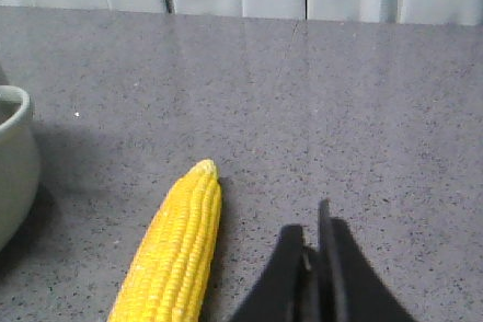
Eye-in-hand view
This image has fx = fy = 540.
For the corn, give the up-or-down offset from the gripper's boresight in the wrist image.
a) down: 13 cm b) up: 13 cm

a) down: 13 cm

I need to center on the corn. Shift left or right?
a) right b) left

b) left

By how much should the gripper move forward to bring its tips level with the corn?
a) 31 cm b) 17 cm

b) 17 cm

